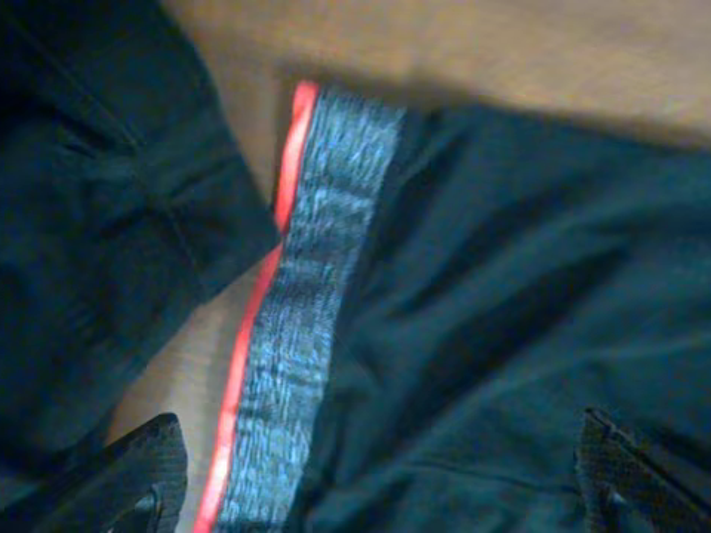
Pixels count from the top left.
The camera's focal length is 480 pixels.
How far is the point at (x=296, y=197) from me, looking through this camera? Roughly 21.2 cm.
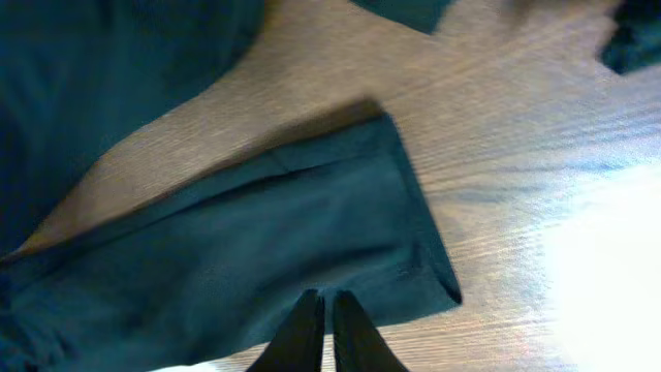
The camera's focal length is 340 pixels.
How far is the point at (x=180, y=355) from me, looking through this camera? Roughly 27.9 cm.
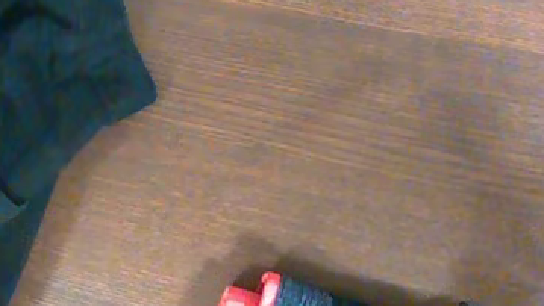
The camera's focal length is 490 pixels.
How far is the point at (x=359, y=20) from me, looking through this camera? Roughly 36.7 cm.
